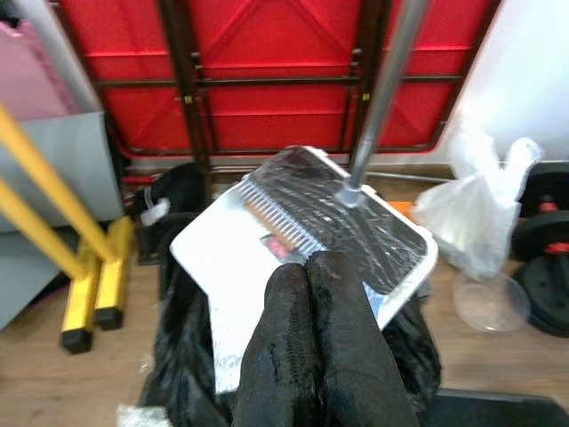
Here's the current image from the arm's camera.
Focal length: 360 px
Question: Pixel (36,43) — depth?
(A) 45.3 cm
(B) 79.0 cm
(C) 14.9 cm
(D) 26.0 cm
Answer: B

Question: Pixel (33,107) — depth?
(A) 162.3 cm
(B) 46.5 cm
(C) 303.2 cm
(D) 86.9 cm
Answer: D

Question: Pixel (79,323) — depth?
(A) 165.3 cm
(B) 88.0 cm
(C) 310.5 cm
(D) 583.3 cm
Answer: B

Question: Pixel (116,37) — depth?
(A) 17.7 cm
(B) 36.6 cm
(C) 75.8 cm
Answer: C

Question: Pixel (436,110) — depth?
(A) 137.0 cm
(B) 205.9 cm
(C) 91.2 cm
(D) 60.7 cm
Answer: C

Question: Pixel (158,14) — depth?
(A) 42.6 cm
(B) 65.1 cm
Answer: B

